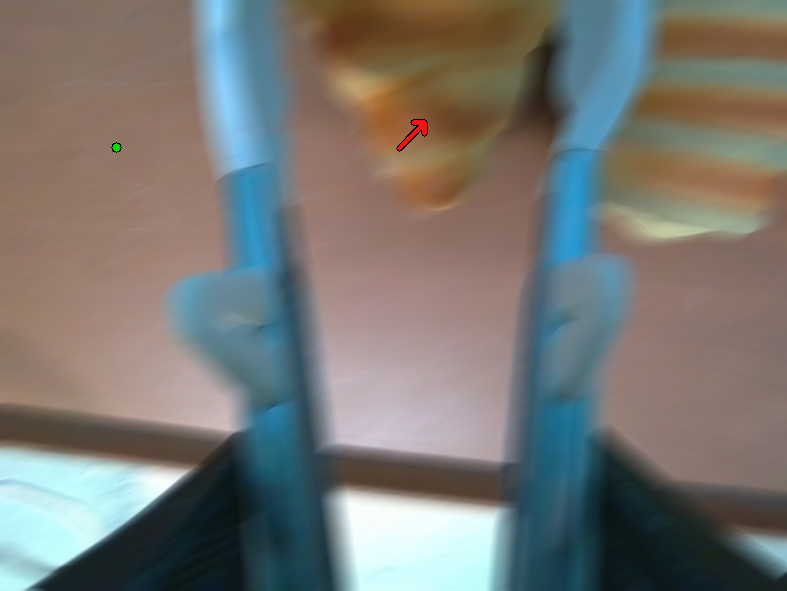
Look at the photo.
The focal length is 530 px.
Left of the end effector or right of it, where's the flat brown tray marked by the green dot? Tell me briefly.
Left, I think.
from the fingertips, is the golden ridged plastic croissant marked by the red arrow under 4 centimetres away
no
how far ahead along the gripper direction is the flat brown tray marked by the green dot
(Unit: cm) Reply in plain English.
The flat brown tray marked by the green dot: 11 centimetres.
